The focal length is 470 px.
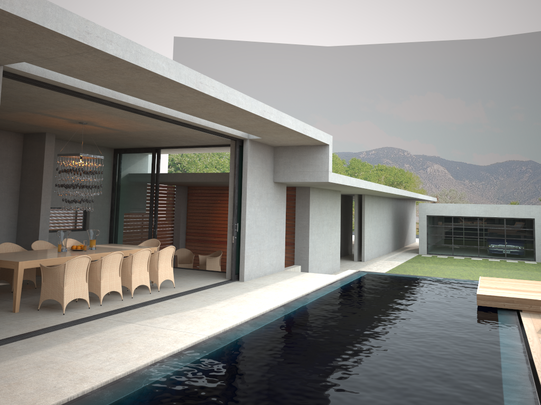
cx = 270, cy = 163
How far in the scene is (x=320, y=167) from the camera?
11.5 m

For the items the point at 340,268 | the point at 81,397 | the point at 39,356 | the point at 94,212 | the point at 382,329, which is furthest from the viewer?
the point at 340,268

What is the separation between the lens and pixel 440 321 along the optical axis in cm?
730

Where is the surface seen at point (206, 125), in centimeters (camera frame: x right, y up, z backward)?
(-126, 75, -925)

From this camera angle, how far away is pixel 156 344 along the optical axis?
18.8 feet

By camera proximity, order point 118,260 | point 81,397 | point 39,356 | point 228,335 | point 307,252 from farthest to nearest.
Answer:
1. point 307,252
2. point 118,260
3. point 228,335
4. point 39,356
5. point 81,397

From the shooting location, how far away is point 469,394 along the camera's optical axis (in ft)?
14.5

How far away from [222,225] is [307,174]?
5.46 metres

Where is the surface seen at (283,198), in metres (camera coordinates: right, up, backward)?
(0.35, -0.94, -12.63)

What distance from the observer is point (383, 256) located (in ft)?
77.6

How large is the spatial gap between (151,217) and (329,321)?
708 cm

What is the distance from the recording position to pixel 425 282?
11208 mm

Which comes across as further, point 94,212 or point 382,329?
point 94,212

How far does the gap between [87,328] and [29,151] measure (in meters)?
5.97

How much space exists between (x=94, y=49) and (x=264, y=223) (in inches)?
295

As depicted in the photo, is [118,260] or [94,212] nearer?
[118,260]

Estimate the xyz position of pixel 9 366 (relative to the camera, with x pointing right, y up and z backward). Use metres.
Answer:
(-2.71, -2.11, -4.85)

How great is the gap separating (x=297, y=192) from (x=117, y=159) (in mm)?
5505

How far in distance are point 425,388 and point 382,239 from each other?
2010 centimetres

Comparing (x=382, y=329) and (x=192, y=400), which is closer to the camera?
(x=192, y=400)

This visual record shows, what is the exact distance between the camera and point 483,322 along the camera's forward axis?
24.0 feet

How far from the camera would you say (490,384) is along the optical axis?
4.70 m

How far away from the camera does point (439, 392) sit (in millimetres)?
4448
